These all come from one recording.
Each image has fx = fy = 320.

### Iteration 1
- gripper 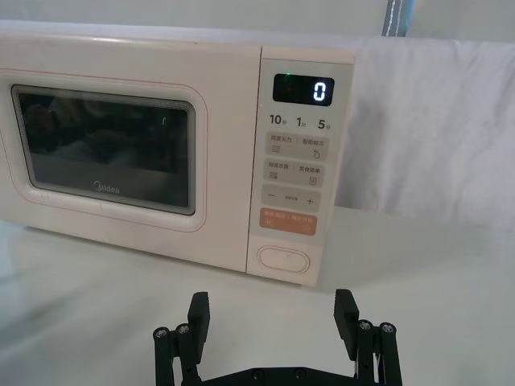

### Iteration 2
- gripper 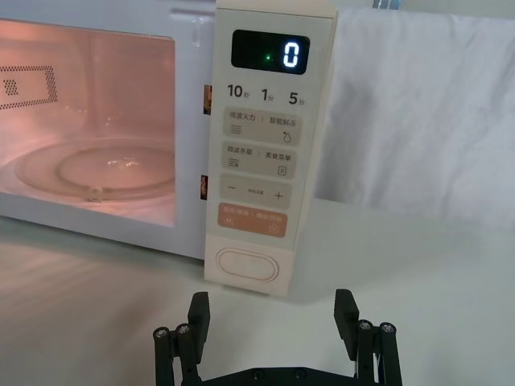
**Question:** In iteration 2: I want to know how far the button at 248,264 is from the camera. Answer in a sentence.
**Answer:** The distance between the lens and the button at 248,264 is 0.285 meters.

